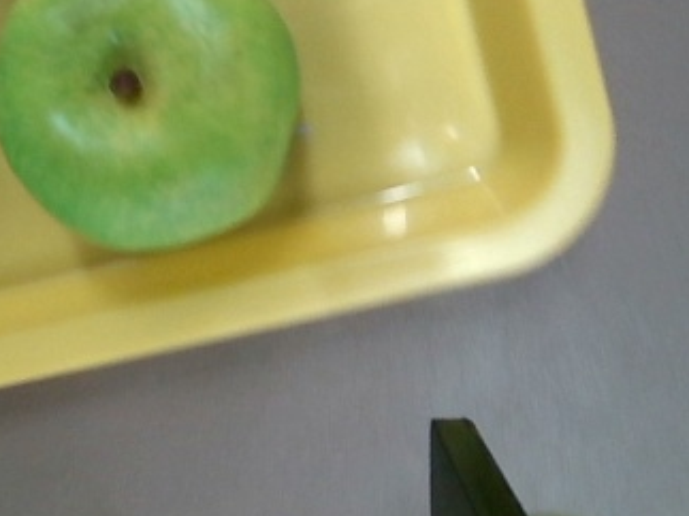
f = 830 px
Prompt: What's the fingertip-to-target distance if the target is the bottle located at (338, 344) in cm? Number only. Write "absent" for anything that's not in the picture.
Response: absent

